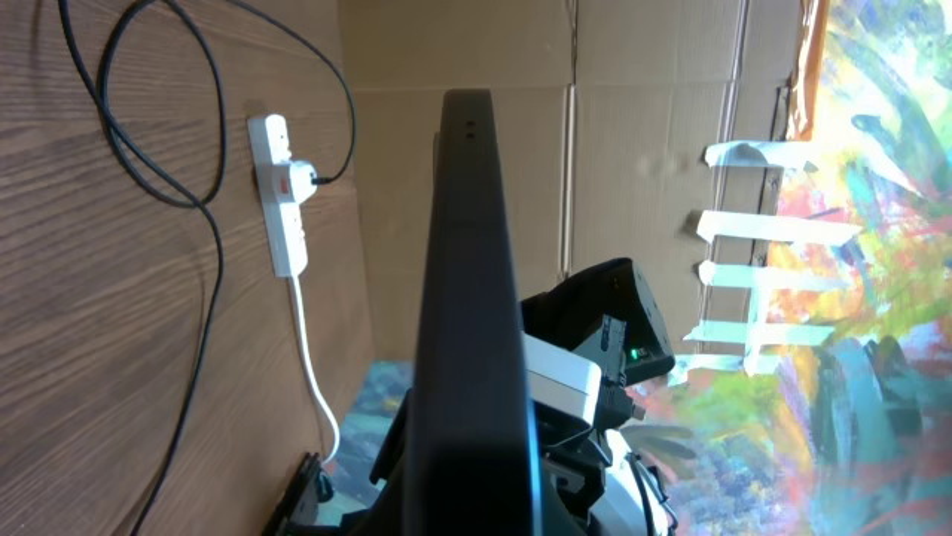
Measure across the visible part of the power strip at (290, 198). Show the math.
Actual size ~ 20.4 cm
Edge pixels: (275, 115), (303, 269)
Apparent size = sqrt((303 - 275)**2 + (269 - 115)**2) = 157 px
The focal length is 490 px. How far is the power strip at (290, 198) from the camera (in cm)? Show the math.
Distance from the camera = focal length * actual size / apparent size = 490 * 20.4 / 157 = 63.7 cm
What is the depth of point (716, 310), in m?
1.067
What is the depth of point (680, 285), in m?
1.049
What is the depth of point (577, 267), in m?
1.044
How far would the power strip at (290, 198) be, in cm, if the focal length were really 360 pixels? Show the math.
Distance from the camera = focal length * actual size / apparent size = 360 * 20.4 / 157 = 46.8 cm
